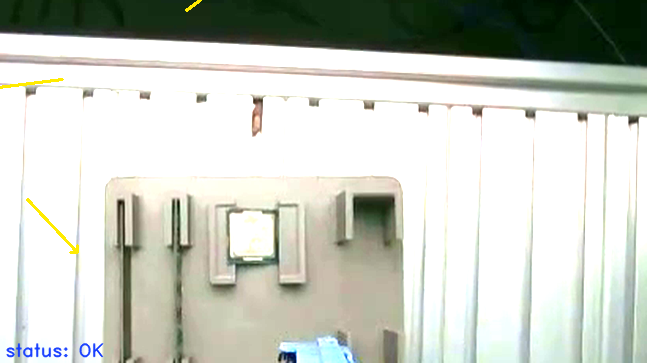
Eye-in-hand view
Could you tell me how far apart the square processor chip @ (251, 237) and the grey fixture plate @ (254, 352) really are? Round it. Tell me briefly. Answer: ~8 centimeters
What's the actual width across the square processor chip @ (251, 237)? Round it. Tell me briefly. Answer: Probably around 3 centimeters.
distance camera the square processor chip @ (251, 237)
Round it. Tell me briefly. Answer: About 43 centimeters.
